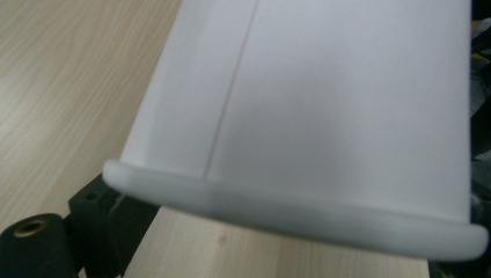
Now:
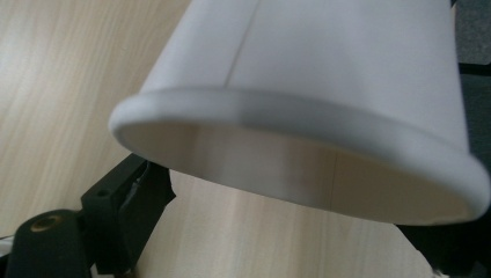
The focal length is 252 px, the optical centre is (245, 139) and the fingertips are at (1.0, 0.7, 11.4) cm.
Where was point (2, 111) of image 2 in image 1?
out of view
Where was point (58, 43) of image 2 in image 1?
[55, 90]
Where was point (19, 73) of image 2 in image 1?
[5, 112]
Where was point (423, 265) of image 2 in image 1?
out of view
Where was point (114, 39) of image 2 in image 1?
[112, 92]
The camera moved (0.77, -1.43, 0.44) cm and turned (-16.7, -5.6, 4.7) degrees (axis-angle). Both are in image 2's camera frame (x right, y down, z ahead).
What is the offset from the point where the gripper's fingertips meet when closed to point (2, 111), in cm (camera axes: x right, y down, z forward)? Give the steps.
Match in image 1: out of view, so can't triangulate
Depth ≈ 22.4 cm
Right of the camera ≈ -21.8 cm
Down from the camera ≈ -2.5 cm
Offset = (right, down, depth) - fingertips = (-21.8, -2.5, 22.4) - (1.0, 0.7, 11.4) = (-22.8, -3.2, 11.0) cm
Between the fingers? no
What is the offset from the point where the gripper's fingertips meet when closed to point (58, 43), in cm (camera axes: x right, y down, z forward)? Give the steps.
Match in image 1: (55, 90)
Lens distortion: small, but there's too little parallax to triangulate reliably
Depth ≈ 23.5 cm
Right of the camera ≈ -17.7 cm
Down from the camera ≈ -9.0 cm
Offset = (right, down, depth) - fingertips = (-17.7, -9.0, 23.5) - (1.0, 0.7, 11.4) = (-18.7, -9.7, 12.1) cm
Between the fingers? no
